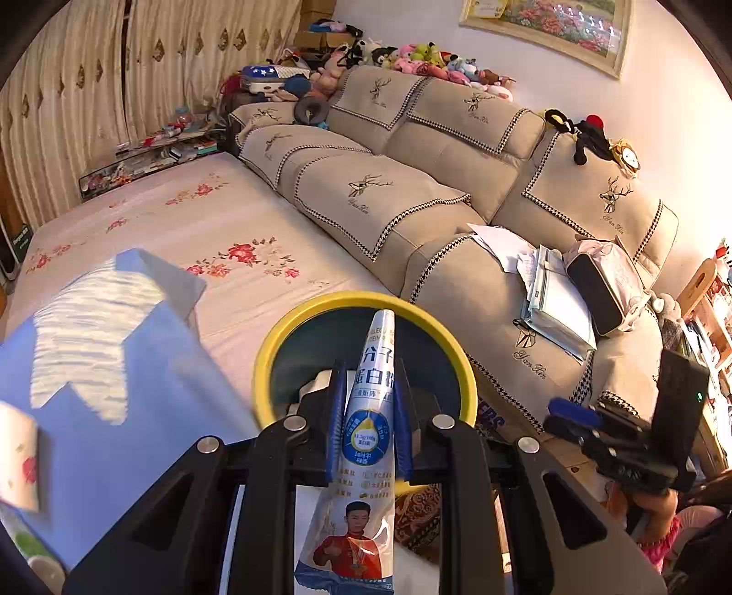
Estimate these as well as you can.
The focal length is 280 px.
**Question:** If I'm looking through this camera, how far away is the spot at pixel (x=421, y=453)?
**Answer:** ~6.4 centimetres.

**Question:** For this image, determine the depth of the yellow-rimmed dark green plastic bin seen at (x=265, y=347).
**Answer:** ~26.5 centimetres.

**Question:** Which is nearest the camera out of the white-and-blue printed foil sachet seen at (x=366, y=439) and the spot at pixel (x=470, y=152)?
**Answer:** The white-and-blue printed foil sachet seen at (x=366, y=439).

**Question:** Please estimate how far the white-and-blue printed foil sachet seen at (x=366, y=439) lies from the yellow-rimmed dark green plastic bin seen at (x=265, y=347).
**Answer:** ~20.7 centimetres.

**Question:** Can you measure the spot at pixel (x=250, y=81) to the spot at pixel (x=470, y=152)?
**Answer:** ~157.5 centimetres.

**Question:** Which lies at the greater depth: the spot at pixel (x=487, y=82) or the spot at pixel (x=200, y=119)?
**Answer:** The spot at pixel (x=200, y=119).

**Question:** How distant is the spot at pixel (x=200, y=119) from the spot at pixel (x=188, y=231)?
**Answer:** ~142.4 centimetres.

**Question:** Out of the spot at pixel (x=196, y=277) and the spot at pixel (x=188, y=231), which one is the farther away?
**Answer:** The spot at pixel (x=188, y=231).

